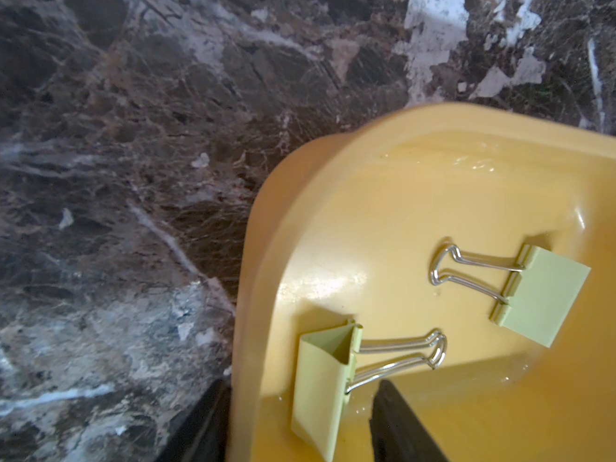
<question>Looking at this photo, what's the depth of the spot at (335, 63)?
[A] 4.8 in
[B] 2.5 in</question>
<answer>A</answer>
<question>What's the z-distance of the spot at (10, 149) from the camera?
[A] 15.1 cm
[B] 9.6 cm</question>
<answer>B</answer>
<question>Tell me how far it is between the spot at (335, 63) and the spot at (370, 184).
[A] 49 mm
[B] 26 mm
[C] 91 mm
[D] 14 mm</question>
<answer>A</answer>
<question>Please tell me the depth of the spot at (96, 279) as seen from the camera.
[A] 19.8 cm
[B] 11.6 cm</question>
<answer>B</answer>
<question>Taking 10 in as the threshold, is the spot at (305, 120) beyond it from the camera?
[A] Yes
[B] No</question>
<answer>B</answer>
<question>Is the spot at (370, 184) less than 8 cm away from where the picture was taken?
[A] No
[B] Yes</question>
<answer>A</answer>
